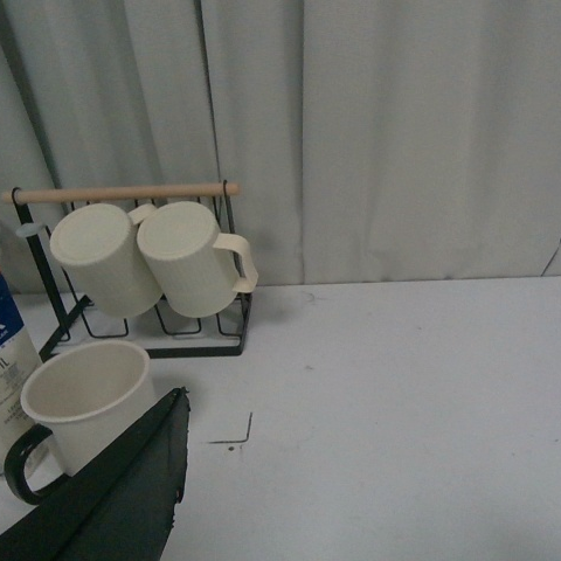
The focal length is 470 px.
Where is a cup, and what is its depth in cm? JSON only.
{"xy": [94, 240], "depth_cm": 42.9}
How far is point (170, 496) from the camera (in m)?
0.088
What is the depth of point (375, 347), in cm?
53.6
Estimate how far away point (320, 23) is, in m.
0.452
